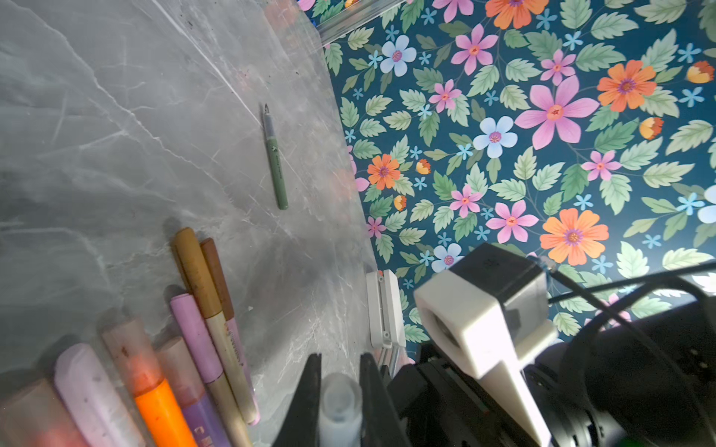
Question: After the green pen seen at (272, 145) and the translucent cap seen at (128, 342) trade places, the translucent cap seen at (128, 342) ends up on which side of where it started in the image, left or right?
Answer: right

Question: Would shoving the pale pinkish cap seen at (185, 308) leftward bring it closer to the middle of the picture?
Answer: no

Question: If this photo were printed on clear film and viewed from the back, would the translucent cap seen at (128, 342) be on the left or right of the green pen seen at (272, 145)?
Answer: right

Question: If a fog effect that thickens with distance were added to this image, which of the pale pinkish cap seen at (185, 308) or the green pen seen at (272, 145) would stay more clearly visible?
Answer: the pale pinkish cap

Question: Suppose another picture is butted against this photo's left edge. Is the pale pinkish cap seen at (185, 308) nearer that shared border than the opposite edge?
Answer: yes

